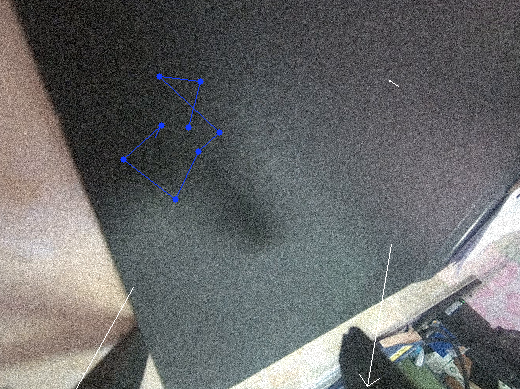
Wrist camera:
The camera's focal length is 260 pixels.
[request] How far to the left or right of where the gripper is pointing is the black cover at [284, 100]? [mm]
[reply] That's 10 millimetres to the right.
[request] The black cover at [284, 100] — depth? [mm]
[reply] I'd say 62 millimetres.
